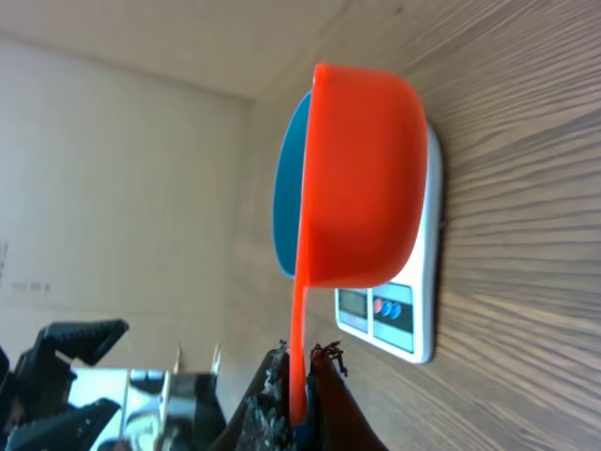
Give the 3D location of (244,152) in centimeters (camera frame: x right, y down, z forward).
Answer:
(-15.5, -20.4, 113.8)

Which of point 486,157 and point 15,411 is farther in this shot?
point 15,411

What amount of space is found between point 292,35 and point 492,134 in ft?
1.737

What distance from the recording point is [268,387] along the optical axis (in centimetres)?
7.3

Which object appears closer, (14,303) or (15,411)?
(15,411)

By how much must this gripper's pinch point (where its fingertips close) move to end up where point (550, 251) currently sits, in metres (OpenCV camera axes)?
(0.148, -0.019, 0.144)

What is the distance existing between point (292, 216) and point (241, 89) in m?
0.698

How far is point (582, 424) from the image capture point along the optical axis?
20.9cm

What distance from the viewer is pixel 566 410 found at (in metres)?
0.218

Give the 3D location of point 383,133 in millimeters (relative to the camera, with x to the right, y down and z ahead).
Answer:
(18, -20, 86)

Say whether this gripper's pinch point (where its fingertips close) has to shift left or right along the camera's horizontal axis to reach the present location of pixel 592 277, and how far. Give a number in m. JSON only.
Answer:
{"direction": "right", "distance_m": 0.155}

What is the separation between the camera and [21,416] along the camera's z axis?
370 millimetres

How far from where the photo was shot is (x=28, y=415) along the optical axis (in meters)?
0.377

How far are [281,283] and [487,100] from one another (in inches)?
18.60

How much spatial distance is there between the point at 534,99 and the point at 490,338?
0.163 metres

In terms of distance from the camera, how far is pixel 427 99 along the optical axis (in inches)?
14.70

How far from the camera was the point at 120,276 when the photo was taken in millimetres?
1070

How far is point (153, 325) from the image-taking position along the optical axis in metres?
1.112

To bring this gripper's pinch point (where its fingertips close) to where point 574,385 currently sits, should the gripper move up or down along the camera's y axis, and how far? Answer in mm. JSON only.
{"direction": "down", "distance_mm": 52}

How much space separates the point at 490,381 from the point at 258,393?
0.822ft

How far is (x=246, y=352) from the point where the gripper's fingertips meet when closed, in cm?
80.1

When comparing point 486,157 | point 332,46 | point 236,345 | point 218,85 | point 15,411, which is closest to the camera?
point 486,157

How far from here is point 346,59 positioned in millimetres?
567

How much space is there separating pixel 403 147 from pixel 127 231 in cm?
108.2

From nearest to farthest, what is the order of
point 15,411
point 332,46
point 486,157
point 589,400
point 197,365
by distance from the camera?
1. point 589,400
2. point 486,157
3. point 15,411
4. point 332,46
5. point 197,365

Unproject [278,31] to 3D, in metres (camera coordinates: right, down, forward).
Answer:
(-0.038, -0.340, 0.712)

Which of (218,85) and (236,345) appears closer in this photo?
(236,345)
